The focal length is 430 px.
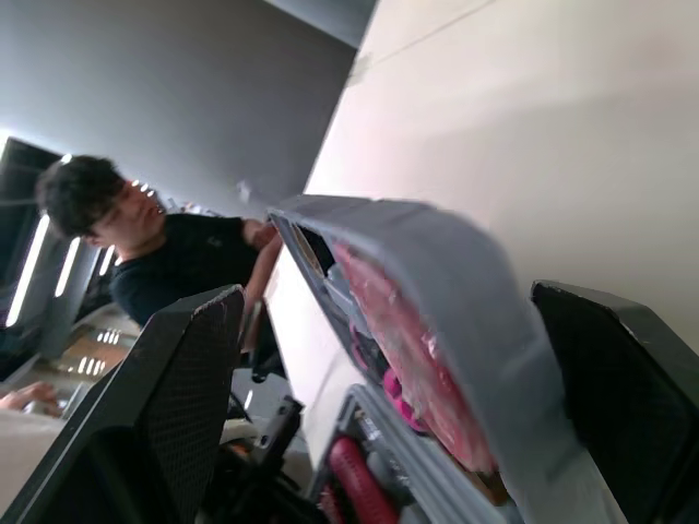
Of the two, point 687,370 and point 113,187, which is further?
point 113,187

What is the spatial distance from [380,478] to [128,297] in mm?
884

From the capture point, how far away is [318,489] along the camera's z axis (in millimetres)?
277

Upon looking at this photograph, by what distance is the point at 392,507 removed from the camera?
0.704 ft

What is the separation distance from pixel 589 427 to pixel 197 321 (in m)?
0.070

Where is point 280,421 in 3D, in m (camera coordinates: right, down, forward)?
(-0.044, 0.100, 0.268)

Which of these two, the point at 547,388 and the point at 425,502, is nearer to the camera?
the point at 547,388

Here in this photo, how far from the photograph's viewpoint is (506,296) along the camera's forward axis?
74mm

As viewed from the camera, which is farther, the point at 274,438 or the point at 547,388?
the point at 274,438

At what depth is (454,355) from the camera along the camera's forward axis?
0.068 m

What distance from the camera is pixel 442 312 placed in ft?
0.222

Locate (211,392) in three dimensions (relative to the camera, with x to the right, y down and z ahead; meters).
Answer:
(-0.026, 0.024, 0.078)

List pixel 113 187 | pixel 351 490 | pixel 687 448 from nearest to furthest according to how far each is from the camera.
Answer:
1. pixel 687 448
2. pixel 351 490
3. pixel 113 187

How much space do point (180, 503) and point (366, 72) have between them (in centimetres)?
63.0

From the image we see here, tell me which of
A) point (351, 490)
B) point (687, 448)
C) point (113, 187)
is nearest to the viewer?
point (687, 448)

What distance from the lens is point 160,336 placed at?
6.8cm

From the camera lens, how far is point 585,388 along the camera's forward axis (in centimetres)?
7.2

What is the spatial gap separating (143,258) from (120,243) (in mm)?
58

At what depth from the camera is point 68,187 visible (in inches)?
35.38

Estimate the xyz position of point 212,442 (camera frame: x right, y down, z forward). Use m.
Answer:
(-0.025, 0.033, 0.078)

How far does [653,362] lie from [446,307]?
3.0 cm

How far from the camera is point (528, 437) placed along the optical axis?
0.241 feet
